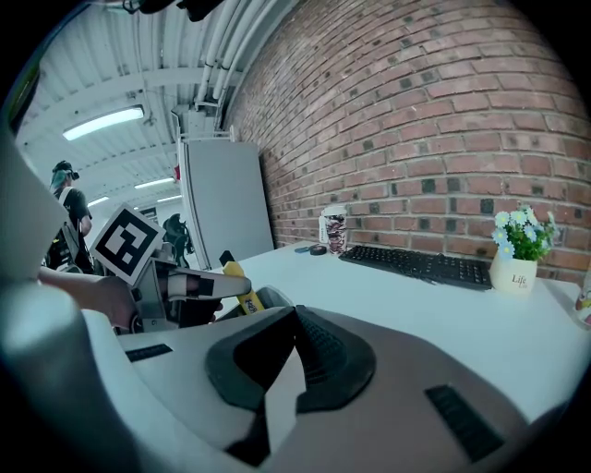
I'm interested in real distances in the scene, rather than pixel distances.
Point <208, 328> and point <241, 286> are 11.5 centimetres apart.
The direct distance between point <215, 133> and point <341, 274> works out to 172.2 centimetres.
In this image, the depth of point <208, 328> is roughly 6.0 centimetres.
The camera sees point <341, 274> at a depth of 37.9 centimetres.
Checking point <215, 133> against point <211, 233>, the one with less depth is point <211, 233>.
